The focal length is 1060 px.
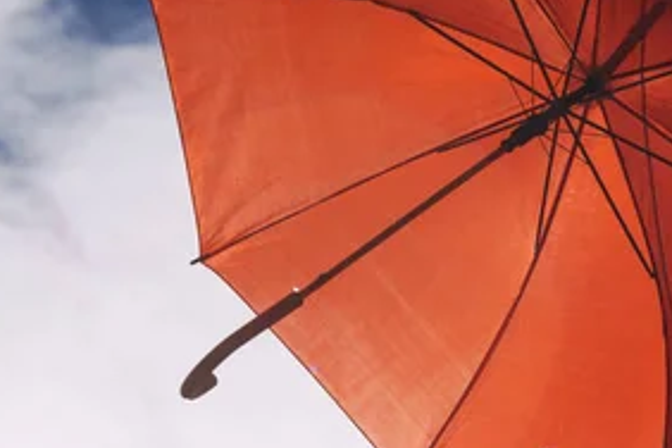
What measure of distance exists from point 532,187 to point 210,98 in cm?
179

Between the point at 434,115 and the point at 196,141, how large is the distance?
130 cm

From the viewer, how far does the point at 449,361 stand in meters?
5.58

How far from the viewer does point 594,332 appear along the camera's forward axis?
555 centimetres

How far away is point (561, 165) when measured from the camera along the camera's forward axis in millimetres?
5658

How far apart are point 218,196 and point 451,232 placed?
1.27 metres

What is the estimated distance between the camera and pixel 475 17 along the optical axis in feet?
17.9

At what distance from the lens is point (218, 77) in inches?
223

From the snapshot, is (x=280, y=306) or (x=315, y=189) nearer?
(x=280, y=306)

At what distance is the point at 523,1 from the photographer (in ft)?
17.4

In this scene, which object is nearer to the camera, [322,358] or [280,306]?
[280,306]

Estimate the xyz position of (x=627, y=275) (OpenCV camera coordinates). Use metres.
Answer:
(1.53, 0.27, 5.50)

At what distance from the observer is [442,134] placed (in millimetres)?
5791

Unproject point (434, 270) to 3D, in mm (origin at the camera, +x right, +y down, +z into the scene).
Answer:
(532, 250, 5688)

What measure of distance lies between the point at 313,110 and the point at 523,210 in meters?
1.26

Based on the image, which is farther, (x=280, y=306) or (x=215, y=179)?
(x=215, y=179)

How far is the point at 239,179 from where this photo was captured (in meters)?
5.70

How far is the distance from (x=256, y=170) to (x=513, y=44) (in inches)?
59.9

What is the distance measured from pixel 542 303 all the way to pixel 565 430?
67 cm

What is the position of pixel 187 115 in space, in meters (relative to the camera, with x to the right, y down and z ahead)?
(-0.79, -0.57, 5.61)

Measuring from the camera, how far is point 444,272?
5.69 metres
